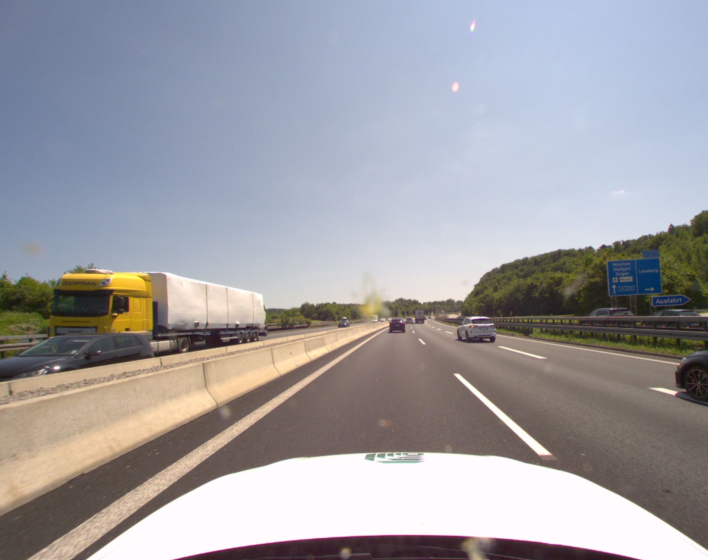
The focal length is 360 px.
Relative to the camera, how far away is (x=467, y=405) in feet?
19.8

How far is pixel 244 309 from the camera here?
27.3 m

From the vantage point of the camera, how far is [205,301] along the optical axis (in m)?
22.2

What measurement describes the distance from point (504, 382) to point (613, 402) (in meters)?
2.49

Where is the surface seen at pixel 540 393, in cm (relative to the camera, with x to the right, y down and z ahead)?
(375, 224, 675)

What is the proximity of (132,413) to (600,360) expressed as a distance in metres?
13.3

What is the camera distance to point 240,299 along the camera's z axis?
88.1 feet

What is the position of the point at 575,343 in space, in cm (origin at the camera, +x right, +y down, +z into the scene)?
(1307, 367, 1986)

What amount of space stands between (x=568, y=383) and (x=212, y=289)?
20633mm

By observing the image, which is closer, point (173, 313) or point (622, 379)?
point (622, 379)

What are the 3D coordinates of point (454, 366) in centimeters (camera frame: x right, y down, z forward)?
(323, 271, 1103)

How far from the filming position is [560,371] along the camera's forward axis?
9.46 m

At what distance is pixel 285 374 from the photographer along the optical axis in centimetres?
1023

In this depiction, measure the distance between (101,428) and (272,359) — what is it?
225 inches

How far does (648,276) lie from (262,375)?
46.4 meters

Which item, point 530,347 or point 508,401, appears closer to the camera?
point 508,401

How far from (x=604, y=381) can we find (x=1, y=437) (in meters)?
9.93

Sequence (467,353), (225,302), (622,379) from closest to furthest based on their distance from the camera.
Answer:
(622,379)
(467,353)
(225,302)

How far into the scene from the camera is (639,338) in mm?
15758

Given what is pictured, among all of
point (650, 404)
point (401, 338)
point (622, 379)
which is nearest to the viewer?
point (650, 404)

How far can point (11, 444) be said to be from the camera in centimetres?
334

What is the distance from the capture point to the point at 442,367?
1067 centimetres
